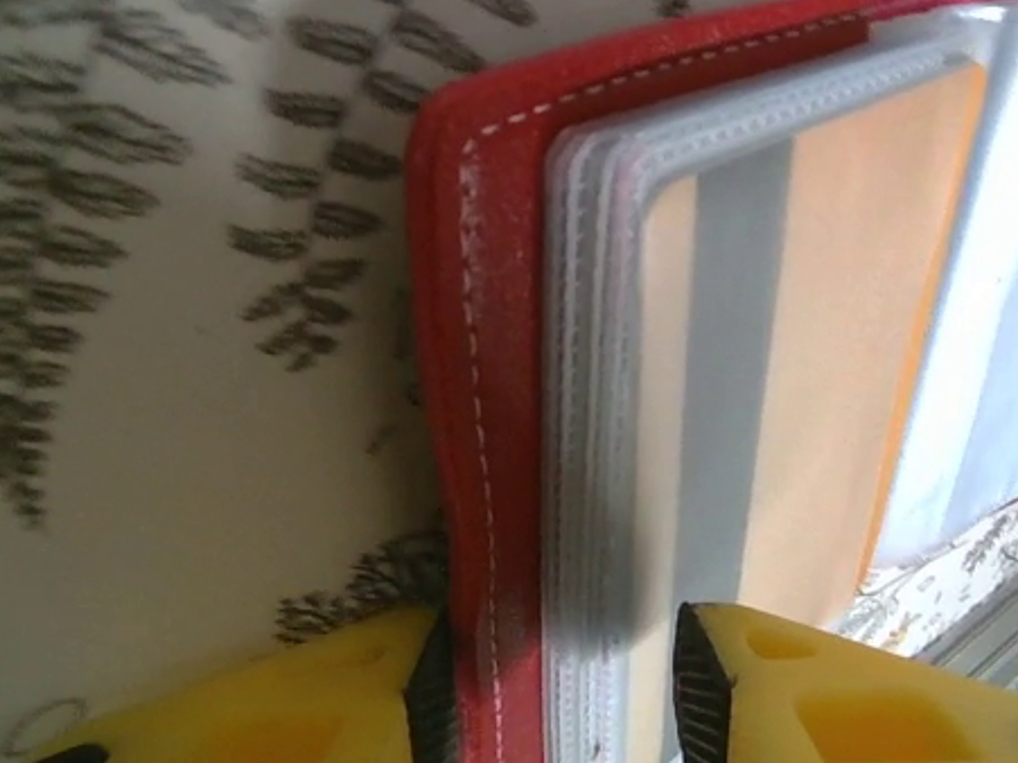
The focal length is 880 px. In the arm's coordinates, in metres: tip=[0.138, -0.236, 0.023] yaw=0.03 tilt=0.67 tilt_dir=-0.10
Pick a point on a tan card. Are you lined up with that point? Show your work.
Tan card: at (820, 341)
Where the gripper would land if lowered vertically: (571, 641)
Gap right in the picture ≈ 0.035 m
Gap up in the picture ≈ 0.025 m
Picture right, in the arm's axes = (cos(yaw), sin(yaw)) = (cos(0.03), sin(0.03)) = (1.000, 0.030)
Picture up, in the arm's axes = (-sin(yaw), cos(yaw)) = (-0.030, 1.000)
Move = gap right · picture right + gap up · picture up = 0.035 · (1.000, 0.030) + 0.025 · (-0.030, 1.000) = (0.034, 0.026) m
Target = tip + move = (0.138, -0.236) + (0.034, 0.026) = (0.172, -0.210) m
Distance to move = √(0.034² + 0.026²) = 0.043 m
Lined up (within 0.02 m)? 0.043 ≥ 0.02, so no
